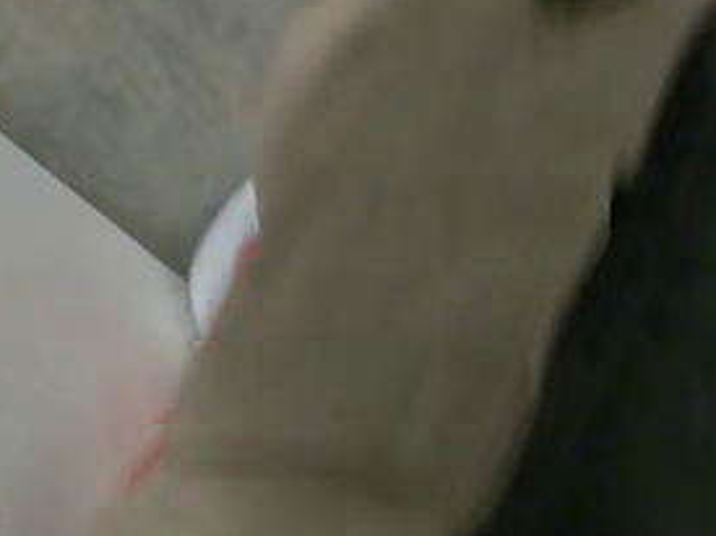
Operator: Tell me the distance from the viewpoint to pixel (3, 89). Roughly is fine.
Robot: Approx. 481 mm.
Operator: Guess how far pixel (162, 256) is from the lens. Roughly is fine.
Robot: Approx. 526 mm.
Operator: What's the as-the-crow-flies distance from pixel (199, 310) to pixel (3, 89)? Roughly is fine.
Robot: Approx. 145 mm.
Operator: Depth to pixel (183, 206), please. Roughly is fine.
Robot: Approx. 525 mm.
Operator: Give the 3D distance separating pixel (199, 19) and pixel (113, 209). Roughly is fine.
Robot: Approx. 107 mm.
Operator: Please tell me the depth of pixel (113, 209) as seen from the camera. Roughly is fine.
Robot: Approx. 516 mm.
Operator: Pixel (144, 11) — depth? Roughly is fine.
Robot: Approx. 482 mm.
